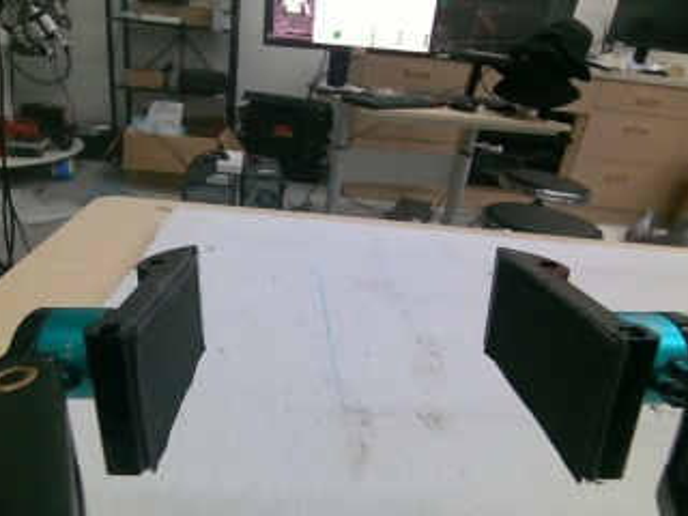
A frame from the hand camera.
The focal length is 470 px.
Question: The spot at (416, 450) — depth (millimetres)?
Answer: 220 millimetres, roughly.

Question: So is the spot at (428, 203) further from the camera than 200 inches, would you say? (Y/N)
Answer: N

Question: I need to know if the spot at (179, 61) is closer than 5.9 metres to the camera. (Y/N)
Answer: Y

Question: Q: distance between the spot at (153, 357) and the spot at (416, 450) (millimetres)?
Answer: Roughly 177 millimetres.

